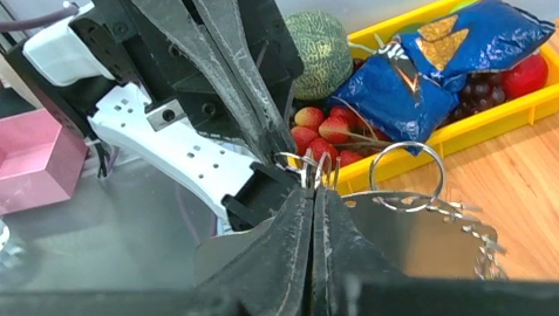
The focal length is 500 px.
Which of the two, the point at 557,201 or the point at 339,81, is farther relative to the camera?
the point at 339,81

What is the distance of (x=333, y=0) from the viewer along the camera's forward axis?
0.723 meters

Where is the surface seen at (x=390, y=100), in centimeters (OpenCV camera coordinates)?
(13.5, -7.0, 59.7)

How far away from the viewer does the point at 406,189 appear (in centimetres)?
62.4

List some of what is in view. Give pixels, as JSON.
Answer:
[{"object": "pink box", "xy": [15, 162]}]

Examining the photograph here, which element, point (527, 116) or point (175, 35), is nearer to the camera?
point (175, 35)

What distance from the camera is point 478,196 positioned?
1.932ft

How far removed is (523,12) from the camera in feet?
1.909

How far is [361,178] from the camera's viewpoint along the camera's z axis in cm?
60.9

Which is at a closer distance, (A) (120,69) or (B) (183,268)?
(A) (120,69)

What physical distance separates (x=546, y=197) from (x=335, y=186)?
0.804 ft

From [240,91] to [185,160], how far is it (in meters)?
0.351

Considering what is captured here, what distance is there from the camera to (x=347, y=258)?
9.2cm

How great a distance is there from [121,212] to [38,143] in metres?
0.247

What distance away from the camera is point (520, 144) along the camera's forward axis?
617 mm

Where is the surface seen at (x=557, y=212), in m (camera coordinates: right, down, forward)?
(0.314, 0.061, 0.547)

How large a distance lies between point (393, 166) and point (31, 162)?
1.982 ft

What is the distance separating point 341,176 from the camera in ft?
1.954
